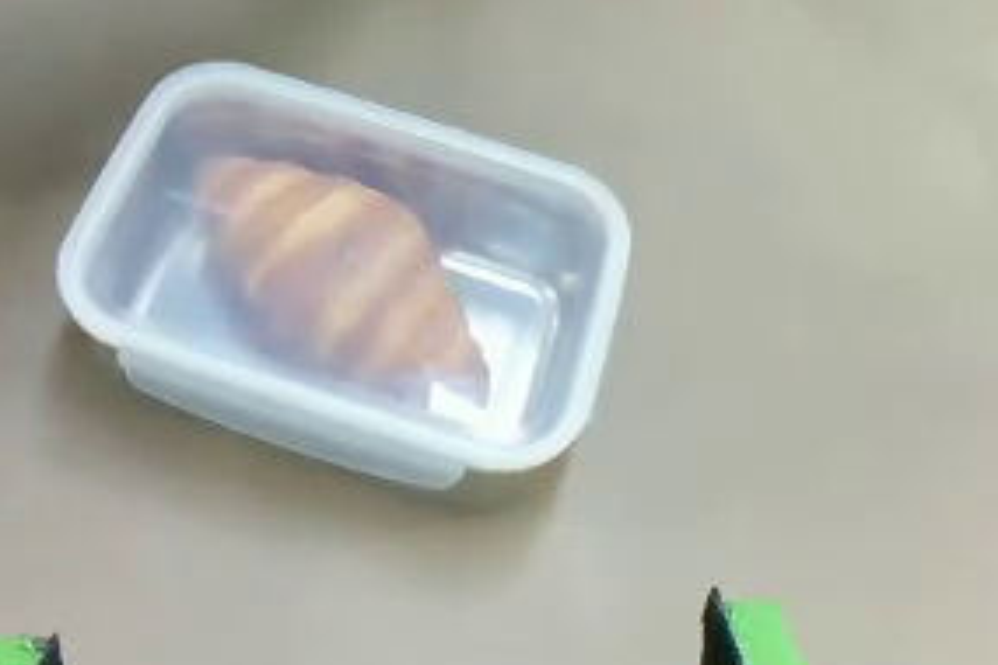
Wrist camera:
The container at <520, 232> width? Round it. Answer: 13 cm
Measure the container at <520, 232> for me, longest side. Round it. Answer: 20 cm
How far does the camera sit from the croissant at <334, 267>? Round it. Answer: 47 cm
